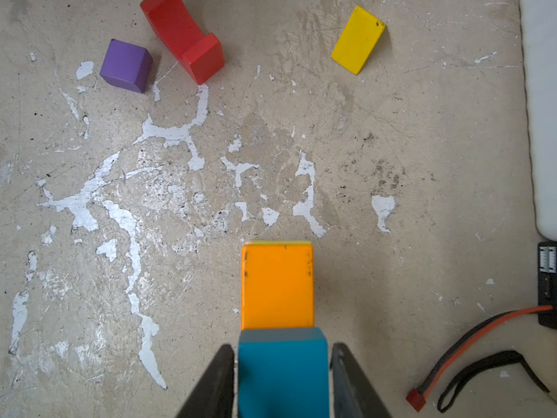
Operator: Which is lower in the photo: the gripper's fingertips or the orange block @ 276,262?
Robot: the gripper's fingertips
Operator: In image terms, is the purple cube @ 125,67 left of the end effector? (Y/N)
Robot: Y
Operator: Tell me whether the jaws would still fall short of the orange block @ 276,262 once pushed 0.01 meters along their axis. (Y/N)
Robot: Y
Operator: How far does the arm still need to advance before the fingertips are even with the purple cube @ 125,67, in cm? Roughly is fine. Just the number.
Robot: 18
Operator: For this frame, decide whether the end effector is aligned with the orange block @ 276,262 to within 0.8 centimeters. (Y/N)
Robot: N
